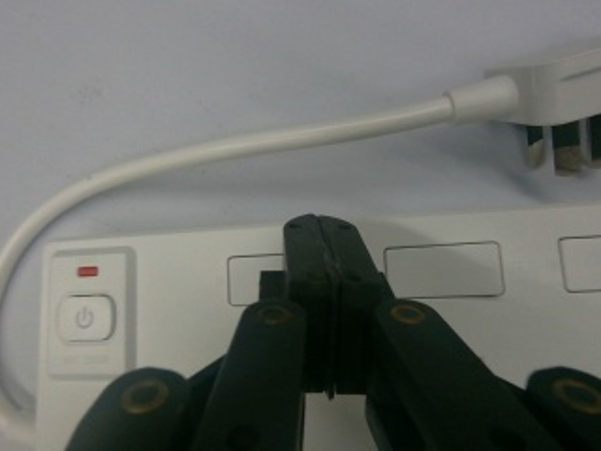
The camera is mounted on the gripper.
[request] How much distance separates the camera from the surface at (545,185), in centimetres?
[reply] I'd say 13.2 cm.
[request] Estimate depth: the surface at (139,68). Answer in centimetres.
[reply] 15.9 cm or so.
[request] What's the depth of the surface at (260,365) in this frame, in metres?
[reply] Approximately 0.059 m.
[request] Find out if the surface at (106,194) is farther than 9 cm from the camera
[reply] Yes
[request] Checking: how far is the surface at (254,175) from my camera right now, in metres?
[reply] 0.146 m, roughly.
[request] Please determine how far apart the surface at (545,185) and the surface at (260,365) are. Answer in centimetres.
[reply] ~11.5 cm
